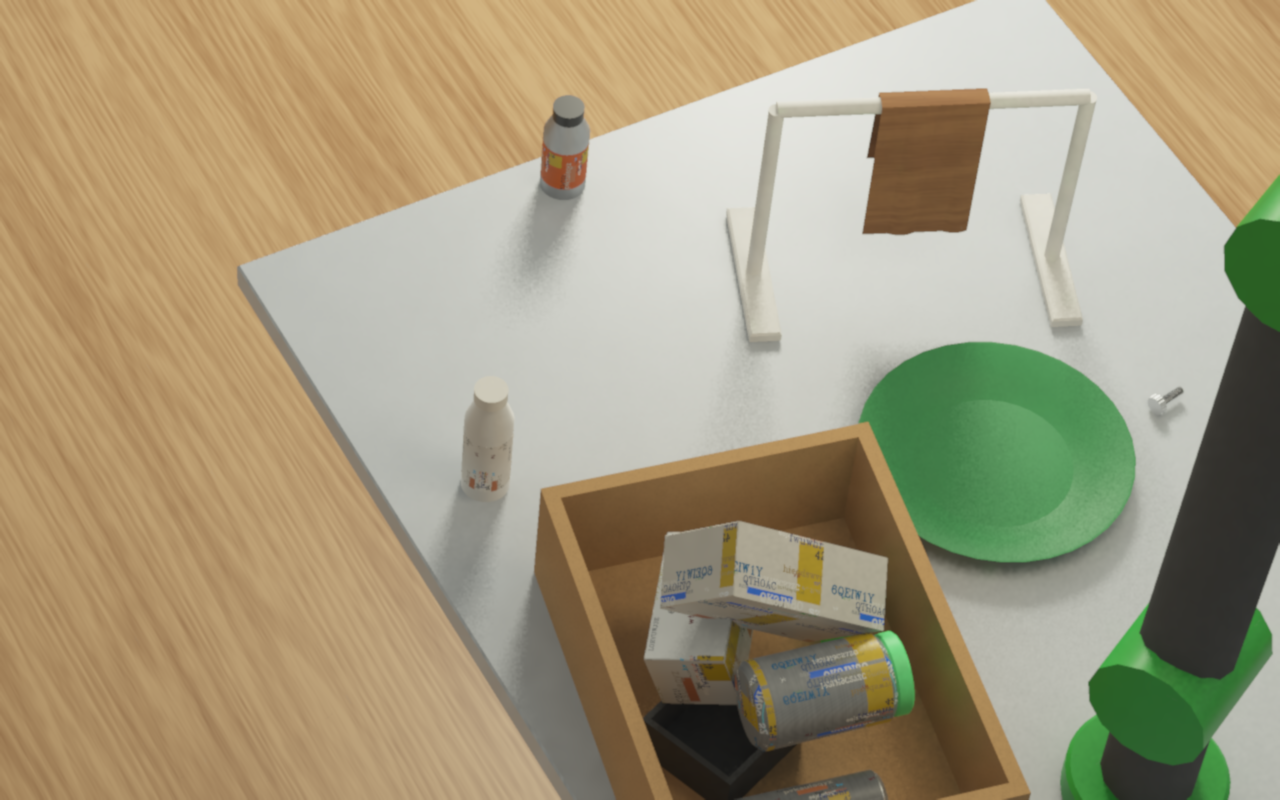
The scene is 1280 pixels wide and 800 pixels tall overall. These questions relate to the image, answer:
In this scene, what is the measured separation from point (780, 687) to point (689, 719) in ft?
0.53

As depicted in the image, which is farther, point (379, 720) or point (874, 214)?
point (379, 720)

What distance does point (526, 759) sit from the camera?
409.3 cm

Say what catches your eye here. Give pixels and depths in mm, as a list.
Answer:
- box [773, 582]: 3139 mm
- plate [1002, 450]: 3514 mm

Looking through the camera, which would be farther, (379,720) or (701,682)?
(379,720)

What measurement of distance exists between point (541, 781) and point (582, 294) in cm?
69.4

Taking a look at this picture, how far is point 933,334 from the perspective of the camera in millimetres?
3601

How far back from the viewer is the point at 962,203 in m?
3.56

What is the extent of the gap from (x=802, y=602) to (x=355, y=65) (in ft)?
5.68

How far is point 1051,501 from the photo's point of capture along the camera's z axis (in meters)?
3.48

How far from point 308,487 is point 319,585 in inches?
5.36

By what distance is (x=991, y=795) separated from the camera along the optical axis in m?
3.13

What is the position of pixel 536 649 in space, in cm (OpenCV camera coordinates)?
(-9.0, 21.7, 334.2)

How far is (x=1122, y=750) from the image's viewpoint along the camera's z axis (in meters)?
3.20

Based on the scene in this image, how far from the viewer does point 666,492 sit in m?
3.34

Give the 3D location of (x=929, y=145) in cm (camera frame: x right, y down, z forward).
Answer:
(26.3, -23.1, 349.6)

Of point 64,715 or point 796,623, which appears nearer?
point 796,623

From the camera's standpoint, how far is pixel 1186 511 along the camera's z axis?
9.729 feet
